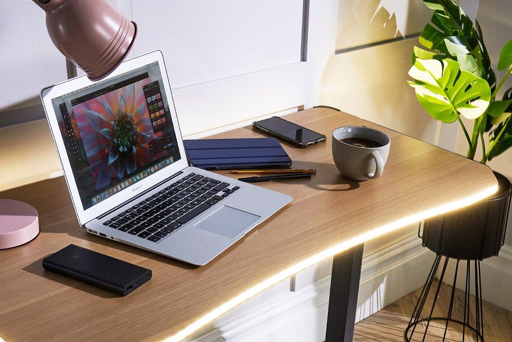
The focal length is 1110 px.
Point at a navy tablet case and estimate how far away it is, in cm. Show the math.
Location: (236, 153)
Edge pixels: (186, 152), (290, 157)
Size in the image = sqrt((290 - 186)^2 + (157 - 152)^2) = 104 px
True size ≈ 18.1 cm
Depth = focal length * true size / size in the image = 1110 * 18.1 / 104 = 193.2 cm
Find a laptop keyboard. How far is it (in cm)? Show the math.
Location: (172, 207)
Edge pixels: (111, 228), (237, 186)
Size in the image = sqrt((237 - 111)^2 + (228 - 186)^2) = 133 px
True size ≈ 21.1 cm
Depth = focal length * true size / size in the image = 1110 * 21.1 / 133 = 176.1 cm
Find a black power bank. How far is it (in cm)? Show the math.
Location: (97, 269)
Edge pixels: (45, 256), (148, 280)
Size in the image = sqrt((148 - 45)^2 + (280 - 256)^2) = 106 px
True size ≈ 15.1 cm
Depth = focal length * true size / size in the image = 1110 * 15.1 / 106 = 158.1 cm
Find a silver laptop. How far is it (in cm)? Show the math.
Location: (146, 168)
Edge pixels: (55, 85), (228, 245)
Size in the image = sqrt((228 - 55)^2 + (245 - 85)^2) = 236 px
True size ≈ 37.2 cm
Depth = focal length * true size / size in the image = 1110 * 37.2 / 236 = 175.0 cm
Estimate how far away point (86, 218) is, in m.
1.705
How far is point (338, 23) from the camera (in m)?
2.313
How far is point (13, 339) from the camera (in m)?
1.466
